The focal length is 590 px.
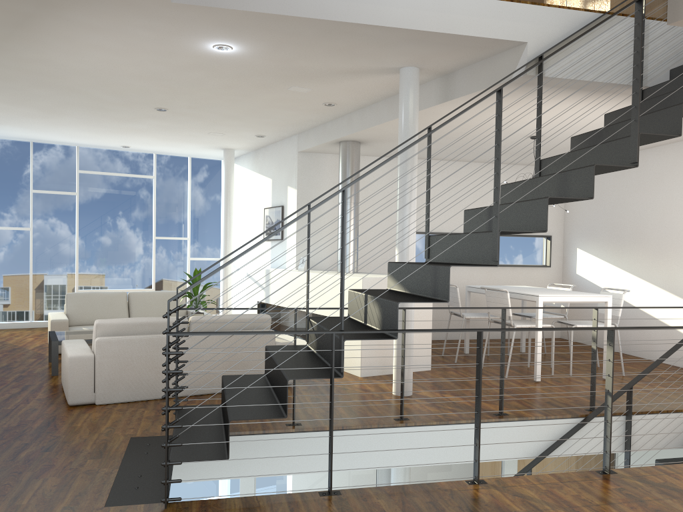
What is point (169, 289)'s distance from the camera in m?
8.58

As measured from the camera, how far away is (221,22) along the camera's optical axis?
352 centimetres

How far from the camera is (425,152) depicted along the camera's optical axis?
6656 mm

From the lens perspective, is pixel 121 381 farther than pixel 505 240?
No

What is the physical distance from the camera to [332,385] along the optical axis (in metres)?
2.53

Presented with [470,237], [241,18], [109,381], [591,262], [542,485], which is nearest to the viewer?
[542,485]

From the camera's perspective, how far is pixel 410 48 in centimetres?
390

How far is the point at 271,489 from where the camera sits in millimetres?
4349

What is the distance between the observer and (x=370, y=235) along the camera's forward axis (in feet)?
23.1

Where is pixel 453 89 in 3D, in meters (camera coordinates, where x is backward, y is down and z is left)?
(-4.39, -1.35, -0.83)

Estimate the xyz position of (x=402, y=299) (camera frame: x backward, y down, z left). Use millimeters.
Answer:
(-2826, 132, -292)

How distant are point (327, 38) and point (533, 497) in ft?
9.45

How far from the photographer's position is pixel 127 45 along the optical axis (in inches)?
156

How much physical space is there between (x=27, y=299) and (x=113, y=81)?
412 centimetres

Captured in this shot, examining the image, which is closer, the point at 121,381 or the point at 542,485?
the point at 542,485

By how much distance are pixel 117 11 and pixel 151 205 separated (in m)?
5.26

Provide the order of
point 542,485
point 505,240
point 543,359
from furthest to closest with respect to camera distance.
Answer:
1. point 505,240
2. point 543,359
3. point 542,485

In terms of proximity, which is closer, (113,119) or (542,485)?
(542,485)

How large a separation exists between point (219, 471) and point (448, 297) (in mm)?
1721

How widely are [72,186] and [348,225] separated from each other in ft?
13.6

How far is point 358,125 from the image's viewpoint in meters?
5.60

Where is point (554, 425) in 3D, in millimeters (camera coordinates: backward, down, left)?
(-3890, 1015, -1402)

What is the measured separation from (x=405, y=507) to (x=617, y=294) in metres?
3.75
